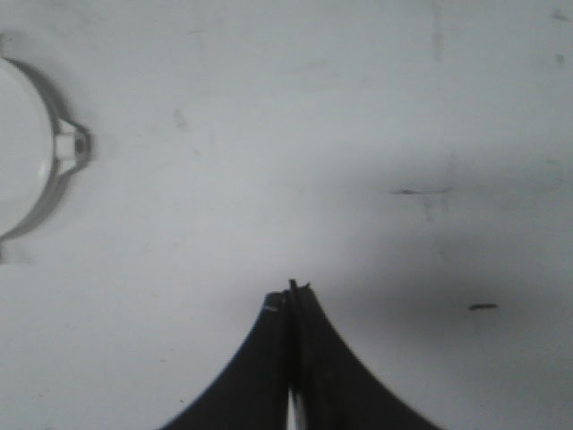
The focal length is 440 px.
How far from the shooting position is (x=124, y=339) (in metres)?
0.287

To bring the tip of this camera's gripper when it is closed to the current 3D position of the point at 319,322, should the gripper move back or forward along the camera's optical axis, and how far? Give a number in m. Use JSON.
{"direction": "back", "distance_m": 0.022}

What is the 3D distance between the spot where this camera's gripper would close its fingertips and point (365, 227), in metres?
0.160

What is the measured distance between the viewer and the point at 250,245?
0.276 m

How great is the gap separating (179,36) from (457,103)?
0.572 ft

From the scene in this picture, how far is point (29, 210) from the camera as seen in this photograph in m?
0.289

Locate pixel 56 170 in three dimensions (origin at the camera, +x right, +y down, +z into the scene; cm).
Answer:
(-14.5, -2.2, 28.3)

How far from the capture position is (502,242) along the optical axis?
0.851 feet

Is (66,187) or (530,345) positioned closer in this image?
(530,345)

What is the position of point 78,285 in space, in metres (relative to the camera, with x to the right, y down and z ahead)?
(-0.134, 0.053, 0.290)

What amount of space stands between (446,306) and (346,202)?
0.085 meters

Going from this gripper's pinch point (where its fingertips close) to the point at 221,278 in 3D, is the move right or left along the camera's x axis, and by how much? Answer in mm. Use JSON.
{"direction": "left", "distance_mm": 42}

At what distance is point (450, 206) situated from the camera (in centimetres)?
26.2

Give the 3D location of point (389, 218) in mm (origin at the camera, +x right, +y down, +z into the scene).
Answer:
(64, 8, 266)

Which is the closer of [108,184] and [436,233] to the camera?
[436,233]

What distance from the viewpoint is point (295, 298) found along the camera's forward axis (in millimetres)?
107

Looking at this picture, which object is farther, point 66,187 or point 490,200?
point 66,187

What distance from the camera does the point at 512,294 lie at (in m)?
0.259

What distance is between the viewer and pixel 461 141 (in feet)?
0.855

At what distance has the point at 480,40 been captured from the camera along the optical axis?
0.258 m

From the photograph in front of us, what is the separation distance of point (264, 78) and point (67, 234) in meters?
0.163

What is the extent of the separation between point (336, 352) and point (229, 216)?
20.1cm

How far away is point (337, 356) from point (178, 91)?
0.769 ft

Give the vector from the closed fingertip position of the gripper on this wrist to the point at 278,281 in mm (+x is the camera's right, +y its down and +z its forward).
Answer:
(-6, 16, 159)

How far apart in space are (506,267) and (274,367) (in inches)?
8.82
